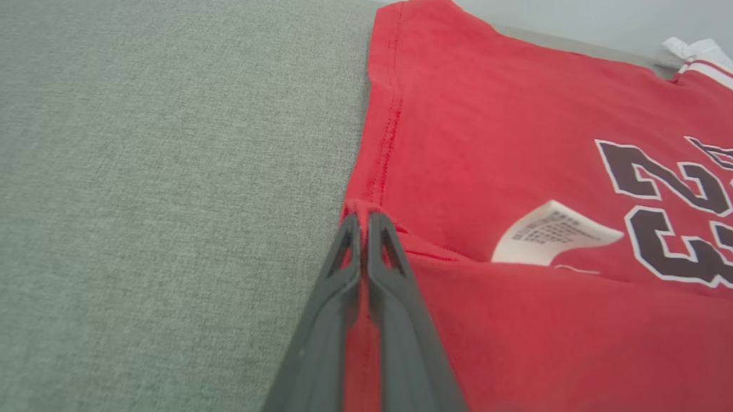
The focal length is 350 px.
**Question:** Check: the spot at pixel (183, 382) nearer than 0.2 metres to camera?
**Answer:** Yes.

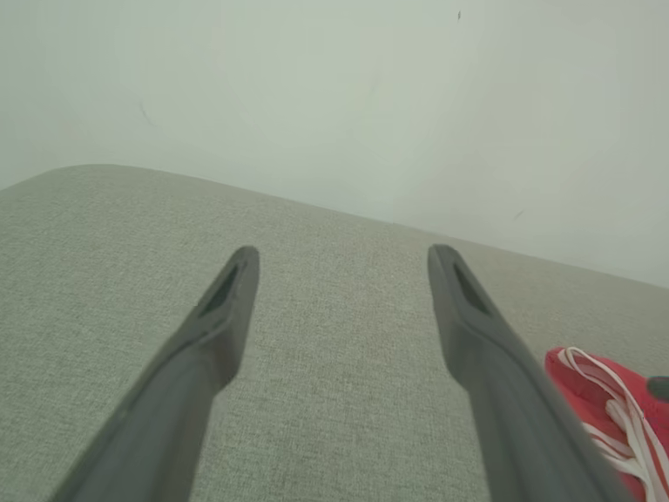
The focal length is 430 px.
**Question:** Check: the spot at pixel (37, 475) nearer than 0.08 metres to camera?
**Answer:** No.

